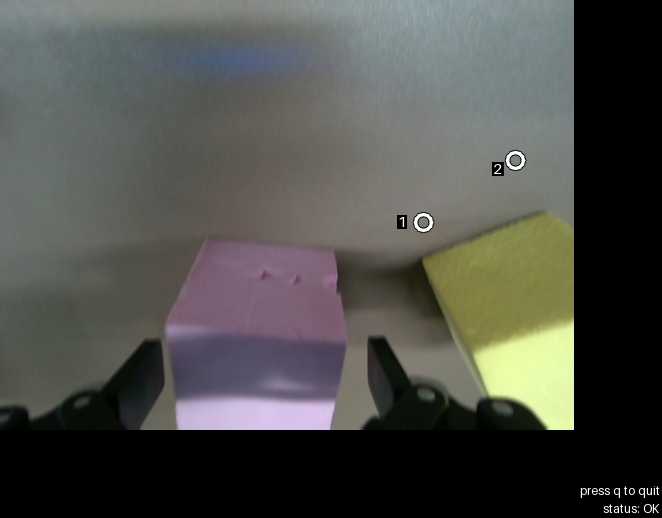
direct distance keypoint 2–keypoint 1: 4.5 cm
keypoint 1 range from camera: 15.9 cm
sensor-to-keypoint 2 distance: 14.4 cm
